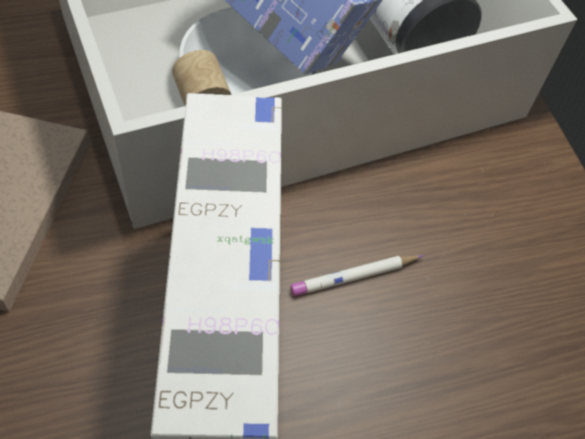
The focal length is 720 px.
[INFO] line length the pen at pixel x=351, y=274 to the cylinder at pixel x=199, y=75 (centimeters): 20
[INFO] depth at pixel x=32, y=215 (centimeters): 56
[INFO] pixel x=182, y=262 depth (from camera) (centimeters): 40
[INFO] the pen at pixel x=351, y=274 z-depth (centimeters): 57
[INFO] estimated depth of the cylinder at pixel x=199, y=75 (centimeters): 57
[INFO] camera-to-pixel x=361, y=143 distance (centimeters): 61
